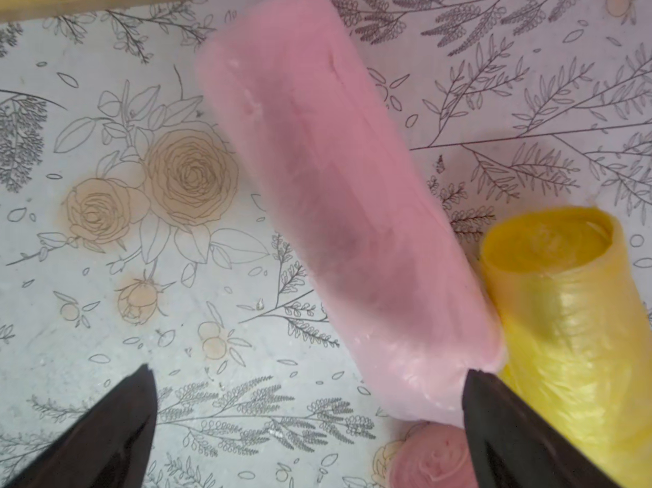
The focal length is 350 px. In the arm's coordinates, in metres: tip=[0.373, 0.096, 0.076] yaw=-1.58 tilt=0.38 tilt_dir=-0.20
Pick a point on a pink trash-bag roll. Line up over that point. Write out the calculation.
Pink trash-bag roll: at (289, 88)
Spot straight below the gripper: (296, 301)
Gap right in the picture ≈ -0.006 m
Gap up in the picture ≈ 0.080 m
Picture right, in the arm's axes = (cos(yaw), sin(yaw)) = (cos(-1.58), sin(-1.58)) = (-0.009, -1.000)
Picture up, in the arm's axes = (-sin(yaw), cos(yaw)) = (1.000, -0.009)
Move = gap right × picture right + gap up × picture up = -0.006 × (-0.009, -1.000) + 0.080 × (1.000, -0.009) = (0.080, 0.005) m
Target = tip + move = (0.373, 0.096) + (0.080, 0.005) = (0.453, 0.101) m
Length of the move = √(0.080² + 0.005²) = 0.080 m
Lined up already (within 0.02 m)? 0.080 ≥ 0.02, so no
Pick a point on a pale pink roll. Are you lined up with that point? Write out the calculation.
Pale pink roll: at (430, 475)
Spot straight below the gripper: (296, 301)
Gap right in the picture ≈ 0.052 m
Gap up in the picture ≈ -0.057 m
Picture right, in the arm's axes = (cos(yaw), sin(yaw)) = (cos(-1.58), sin(-1.58)) = (-0.009, -1.000)
Picture up, in the arm's axes = (-sin(yaw), cos(yaw)) = (1.000, -0.009)
Move = gap right × picture right + gap up × picture up = 0.052 × (-0.009, -1.000) + (-0.057) × (1.000, -0.009) = (-0.057, -0.051) m
Target = tip + move = (0.373, 0.096) + (-0.057, -0.051) = (0.316, 0.045) m
Length of the move = √((-0.057)² + (-0.051)²) = 0.076 m
Lined up (within 0.02 m)? 0.076 ≥ 0.02, so no
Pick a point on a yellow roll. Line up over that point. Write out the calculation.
Yellow roll: at (587, 370)
Spot straight below the gripper: (296, 301)
Gap right in the picture ≈ 0.094 m
Gap up in the picture ≈ -0.004 m
Picture right, in the arm's axes = (cos(yaw), sin(yaw)) = (cos(-1.58), sin(-1.58)) = (-0.009, -1.000)
Picture up, in the arm's axes = (-sin(yaw), cos(yaw)) = (1.000, -0.009)
Move = gap right × picture right + gap up × picture up = 0.094 × (-0.009, -1.000) + (-0.004) × (1.000, -0.009) = (-0.005, -0.094) m
Target = tip + move = (0.373, 0.096) + (-0.005, -0.094) = (0.368, 0.002) m
Length of the move = √((-0.005)² + (-0.094)²) = 0.094 m
Lined up already (within 0.02 m)? 0.094 ≥ 0.02, so no
